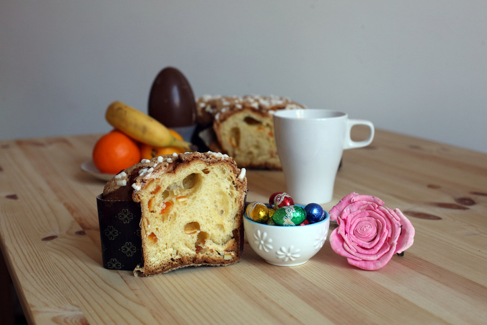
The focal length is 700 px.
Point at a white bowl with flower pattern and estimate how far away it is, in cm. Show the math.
Location: (286, 241)
Endpoints: (248, 241), (325, 239)
Span in pixels = √((325 − 248)² + (241 − 239)²) = 77 px
Physical span ≈ 8.0 cm
Distance = focal length × physical span ÷ span in pixels = 700 × 8.0 ÷ 77 = 72.7 cm
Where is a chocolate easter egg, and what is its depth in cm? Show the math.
Location: (172, 99)
Endpoints: (163, 68), (179, 126)
Span in pixels = √((179 − 163)² + (126 − 68)²) = 60 px
Physical span ≈ 10.0 cm
Distance = focal length × physical span ÷ span in pixels = 700 × 10.0 ÷ 60 = 116.7 cm
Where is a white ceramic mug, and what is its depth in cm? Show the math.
Location: (313, 150)
Endpoints: (298, 203), (325, 110)
Span in pixels = √((325 − 298)² + (203 − 110)²) = 97 px
Physical span ≈ 12.7 cm
Distance = focal length × physical span ÷ span in pixels = 700 × 12.7 ÷ 97 = 91.6 cm
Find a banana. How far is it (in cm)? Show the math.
Location: (141, 126)
Endpoints: (106, 110), (190, 150)
Span in pixels = √((190 − 106)² + (150 − 110)²) = 93 px
Physical span ≈ 13.7 cm
Distance = focal length × physical span ÷ span in pixels = 700 × 13.7 ÷ 93 = 103.1 cm
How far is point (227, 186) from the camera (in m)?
0.749
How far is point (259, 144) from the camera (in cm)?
112.5
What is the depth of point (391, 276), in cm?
71.4
